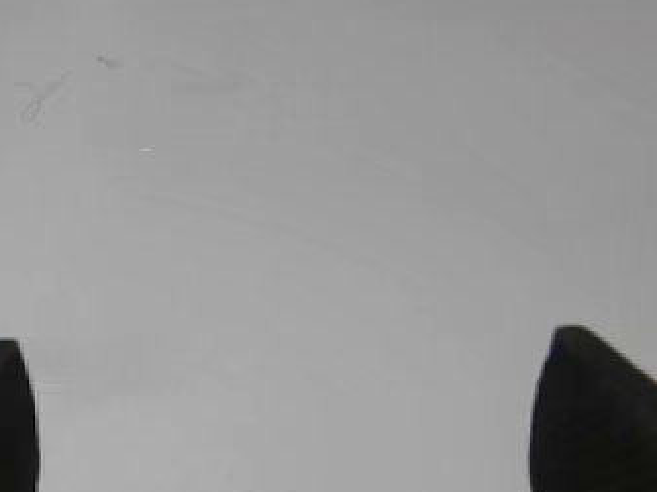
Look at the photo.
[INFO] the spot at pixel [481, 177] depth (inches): 16.2
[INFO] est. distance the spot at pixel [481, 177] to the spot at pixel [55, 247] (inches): 7.1
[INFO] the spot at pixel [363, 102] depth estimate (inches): 17.2
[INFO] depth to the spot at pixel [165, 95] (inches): 17.1
